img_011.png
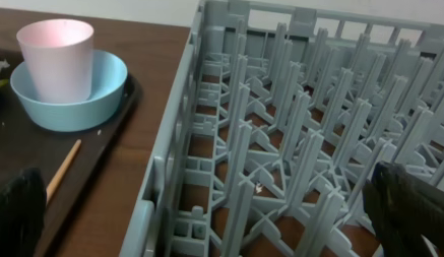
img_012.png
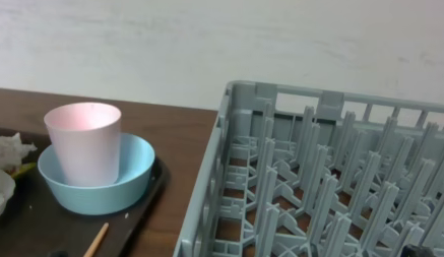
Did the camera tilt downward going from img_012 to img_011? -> yes
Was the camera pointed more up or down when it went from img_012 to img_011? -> down
